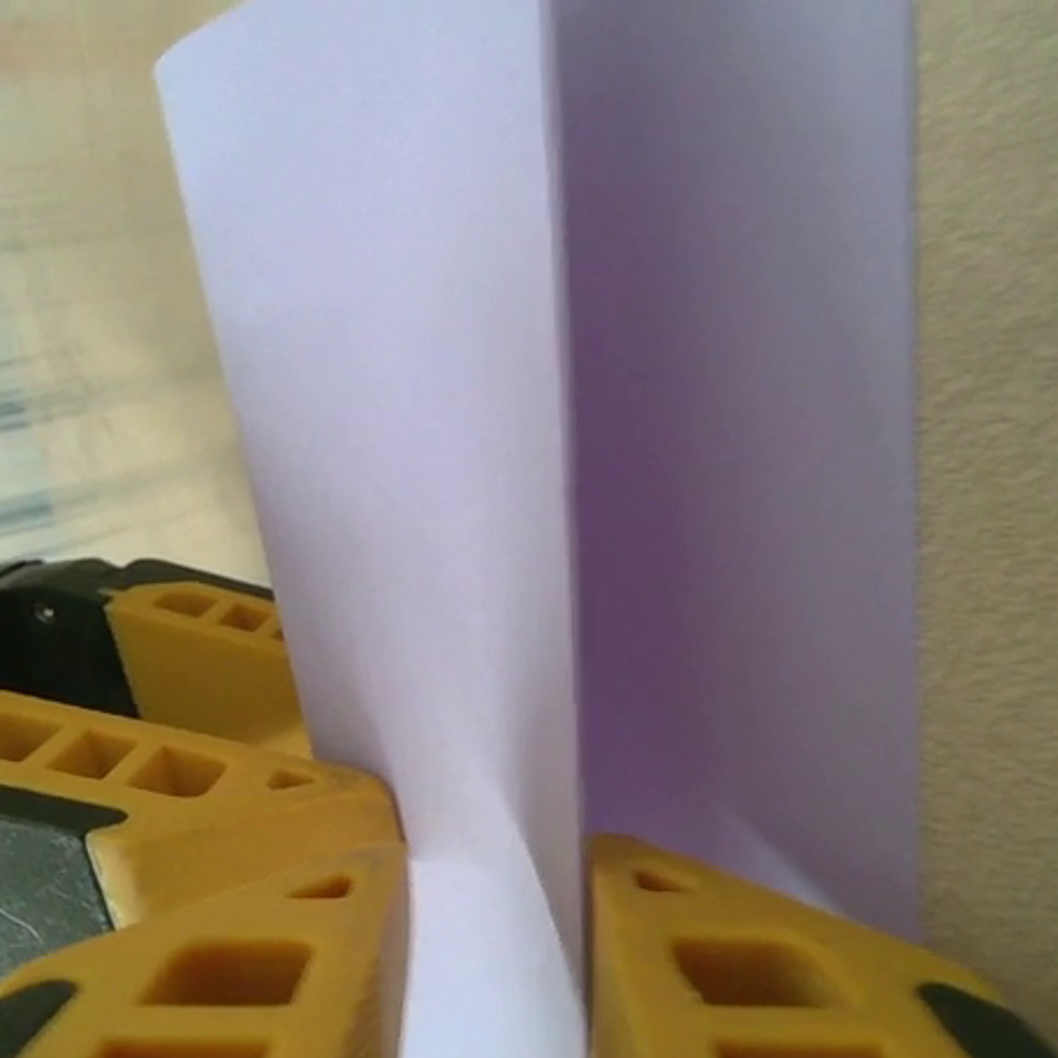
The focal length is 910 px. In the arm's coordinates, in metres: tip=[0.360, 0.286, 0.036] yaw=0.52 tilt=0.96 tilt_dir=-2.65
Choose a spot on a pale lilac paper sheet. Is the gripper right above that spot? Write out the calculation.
Pale lilac paper sheet: pixel (399, 248)
Going straight down, the gripper lands at: (525, 864)
Gap right in the image ≈ -0.014 m
Gap up in the image ≈ 0.061 m
Image right, in the arm's axes = (cos(yaw), sin(yaw)) = (cos(0.52), sin(0.52)) = (0.868, 0.497)
Image up, in the arm's axes = (-sin(yaw), cos(yaw)) = (-0.497, 0.868)
Move = gap right × image right + gap up × image up = -0.014 × (0.868, 0.497) + 0.061 × (-0.497, 0.868) = (-0.042, 0.046) m
New position = tip + move = (0.360, 0.286) + (-0.042, 0.046) = (0.318, 0.332) m
Length of the move = √((-0.042)² + 0.046²) = 0.062 m
Lined up (within 0.02 m)? 0.062 ≥ 0.02, so no
